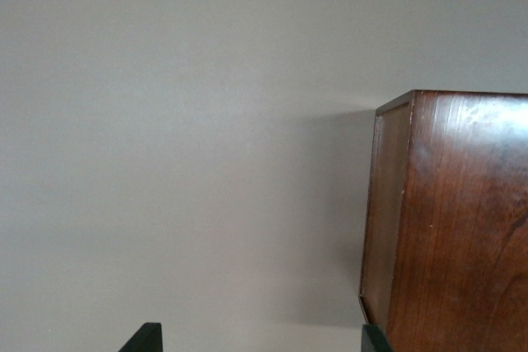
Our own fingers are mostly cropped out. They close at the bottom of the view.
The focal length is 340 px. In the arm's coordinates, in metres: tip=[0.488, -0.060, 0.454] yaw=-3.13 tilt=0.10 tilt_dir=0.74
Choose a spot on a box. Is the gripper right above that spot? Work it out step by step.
Box: at (472, 228)
Where the gripper would land: (296, 208)
Offset right in the picture ≈ 0.211 m
Offset up in the picture ≈ 0.004 m
Picture right, in the arm's axes = (cos(yaw), sin(yaw)) = (cos(-3.13), sin(-3.13)) = (-1.000, -0.012)
Picture up, in the arm's axes = (-sin(yaw), cos(yaw)) = (0.012, -1.000)
Move = offset right × picture right + offset up × picture up = 0.211 × (-1.000, -0.012) + 0.004 × (0.012, -1.000) = (-0.211, -0.007) m
Target = tip + move = (0.488, -0.060) + (-0.211, -0.007) = (0.277, -0.067) m
Length of the move = √((-0.211)² + (-0.007)²) = 0.211 m
Lined up (within 0.02 m)? 0.211 ≥ 0.02, so no
